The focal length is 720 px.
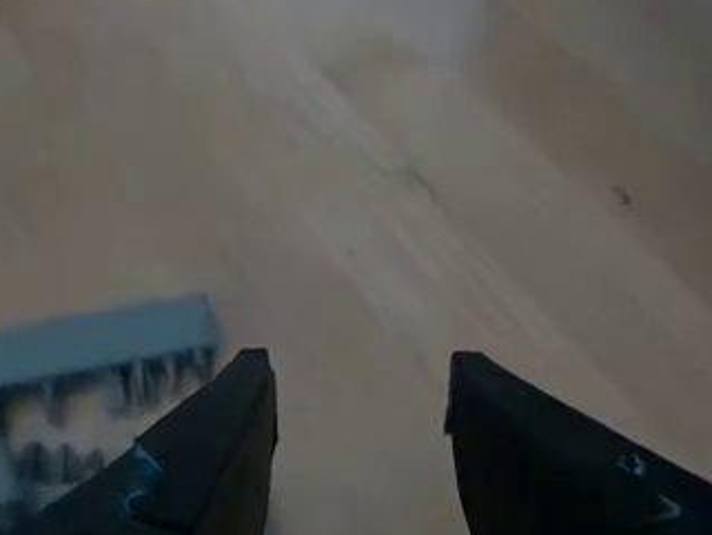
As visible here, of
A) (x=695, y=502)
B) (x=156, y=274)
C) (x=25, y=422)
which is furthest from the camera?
(x=156, y=274)

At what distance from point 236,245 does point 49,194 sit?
0.064 m

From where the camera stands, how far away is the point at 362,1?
28.1 centimetres

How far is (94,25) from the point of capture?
262 mm

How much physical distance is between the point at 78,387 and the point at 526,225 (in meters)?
0.145

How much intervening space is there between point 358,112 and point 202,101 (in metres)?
0.055

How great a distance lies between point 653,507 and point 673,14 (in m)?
0.279

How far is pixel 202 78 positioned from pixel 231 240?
70mm

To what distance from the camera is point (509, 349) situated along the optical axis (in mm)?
212

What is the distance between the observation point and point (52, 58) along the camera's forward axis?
25.2 centimetres

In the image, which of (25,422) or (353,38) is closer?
(25,422)

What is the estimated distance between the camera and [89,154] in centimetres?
23.3

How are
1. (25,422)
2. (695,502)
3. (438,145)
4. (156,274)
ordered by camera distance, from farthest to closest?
(438,145) → (156,274) → (25,422) → (695,502)

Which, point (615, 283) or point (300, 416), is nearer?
point (300, 416)

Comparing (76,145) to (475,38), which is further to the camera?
(475,38)

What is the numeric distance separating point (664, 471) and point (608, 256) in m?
0.170

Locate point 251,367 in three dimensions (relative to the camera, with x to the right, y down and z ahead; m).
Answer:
(-0.014, 0.013, 0.095)

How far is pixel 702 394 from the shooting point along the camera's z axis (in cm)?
21.2

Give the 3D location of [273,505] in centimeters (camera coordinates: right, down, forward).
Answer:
(-2.1, 6.0, 18.4)

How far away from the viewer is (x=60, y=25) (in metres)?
0.260

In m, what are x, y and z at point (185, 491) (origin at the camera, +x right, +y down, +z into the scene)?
(-0.015, 0.020, 0.063)

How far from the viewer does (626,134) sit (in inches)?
10.21

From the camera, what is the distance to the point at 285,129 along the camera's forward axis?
0.245 meters
